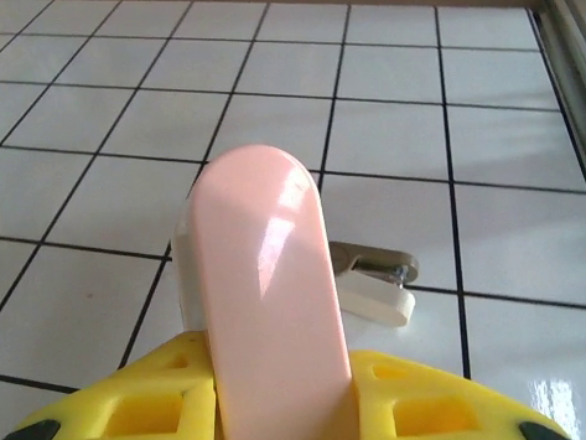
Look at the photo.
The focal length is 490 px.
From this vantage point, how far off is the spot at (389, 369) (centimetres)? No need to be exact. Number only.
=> 8
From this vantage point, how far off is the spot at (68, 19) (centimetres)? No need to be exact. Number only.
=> 59
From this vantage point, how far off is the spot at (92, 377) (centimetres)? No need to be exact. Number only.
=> 29
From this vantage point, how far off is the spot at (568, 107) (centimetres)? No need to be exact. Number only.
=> 44
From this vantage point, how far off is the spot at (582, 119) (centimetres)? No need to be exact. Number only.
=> 43
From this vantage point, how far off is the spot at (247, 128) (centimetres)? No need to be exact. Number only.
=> 44
